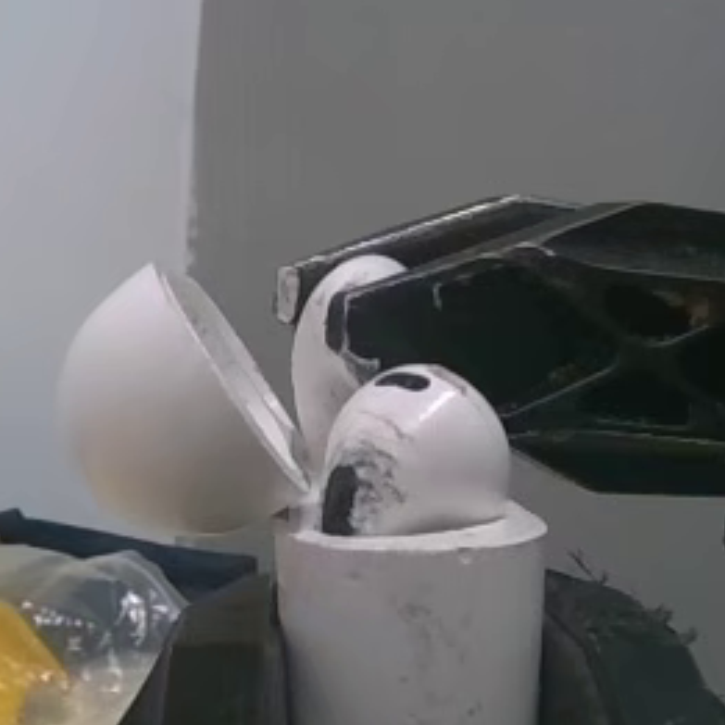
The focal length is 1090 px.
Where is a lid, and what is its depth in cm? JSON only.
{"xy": [148, 404], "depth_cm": 8.6}
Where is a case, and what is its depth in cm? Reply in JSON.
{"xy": [409, 712], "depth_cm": 7.7}
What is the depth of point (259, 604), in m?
0.09
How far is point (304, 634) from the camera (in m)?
0.08
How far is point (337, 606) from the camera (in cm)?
7.8
